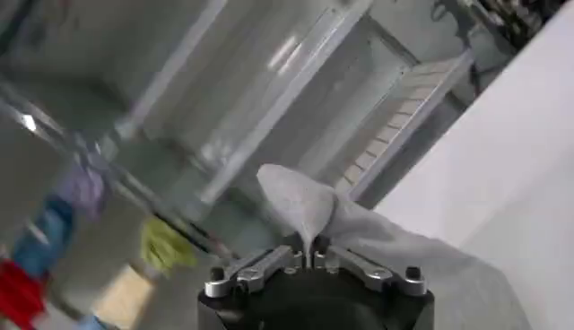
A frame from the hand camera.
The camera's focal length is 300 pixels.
est. distance the surface at [348, 40] to the surface at [187, 152] (cm) = 84.3
measured depth of the surface at [42, 161] (cm) = 112.0
nearest pick (the surface at [354, 191], the surface at [187, 152]) = surface at [354, 191]
relative depth the surface at [348, 40] wrt the surface at [201, 230] (cm) = 36.6
the surface at [32, 179] z-depth (cm) = 112.7
